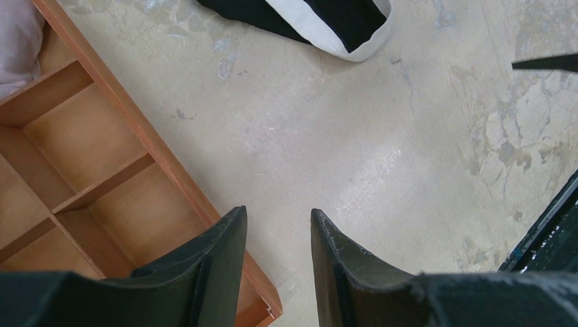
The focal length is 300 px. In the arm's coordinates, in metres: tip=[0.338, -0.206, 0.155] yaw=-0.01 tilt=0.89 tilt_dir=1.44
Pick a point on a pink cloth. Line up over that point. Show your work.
Pink cloth: pixel (20, 17)
Spot straight below the gripper: (264, 195)
Offset right in the picture ~ -0.191 m
Offset up in the picture ~ 0.142 m
Picture right, in the arm's axes = (cos(yaw), sin(yaw)) = (cos(-0.01), sin(-0.01)) = (1.000, -0.010)
Picture up, in the arm's axes = (-sin(yaw), cos(yaw)) = (0.010, 1.000)
Move = offset right * picture right + offset up * picture up = -0.191 * (1.000, -0.010) + 0.142 * (0.010, 1.000) = (-0.190, 0.144) m
New position = tip + move = (0.338, -0.206) + (-0.190, 0.144) = (0.148, -0.062) m
Length of the move = sqrt((-0.190)**2 + 0.144**2) = 0.238 m
Lined up before the move (within 0.02 m)? 0.238 >= 0.02, so no
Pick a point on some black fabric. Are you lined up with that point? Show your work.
Black fabric: pixel (354, 17)
Spot straight below the gripper: (264, 195)
Offset right in the picture ~ 0.089 m
Offset up in the picture ~ 0.182 m
Picture right, in the arm's axes = (cos(yaw), sin(yaw)) = (cos(-0.01), sin(-0.01)) = (1.000, -0.010)
Picture up, in the arm's axes = (-sin(yaw), cos(yaw)) = (0.010, 1.000)
Move = offset right * picture right + offset up * picture up = 0.089 * (1.000, -0.010) + 0.182 * (0.010, 1.000) = (0.091, 0.181) m
New position = tip + move = (0.338, -0.206) + (0.091, 0.181) = (0.429, -0.025) m
Length of the move = sqrt(0.091**2 + 0.181**2) = 0.203 m
Lined up (within 0.02 m)? 0.203 >= 0.02, so no
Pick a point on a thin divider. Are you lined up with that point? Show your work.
Thin divider: pixel (143, 160)
Spot straight below the gripper: (264, 195)
Offset right in the picture ~ -0.100 m
Offset up in the picture ~ 0.032 m
Picture right, in the arm's axes = (cos(yaw), sin(yaw)) = (cos(-0.01), sin(-0.01)) = (1.000, -0.010)
Picture up, in the arm's axes = (-sin(yaw), cos(yaw)) = (0.010, 1.000)
Move = offset right * picture right + offset up * picture up = -0.100 * (1.000, -0.010) + 0.032 * (0.010, 1.000) = (-0.100, 0.033) m
New position = tip + move = (0.338, -0.206) + (-0.100, 0.033) = (0.238, -0.173) m
Length of the move = sqrt((-0.100)**2 + 0.033**2) = 0.105 m
Lined up (within 0.02 m)? 0.105 >= 0.02, so no
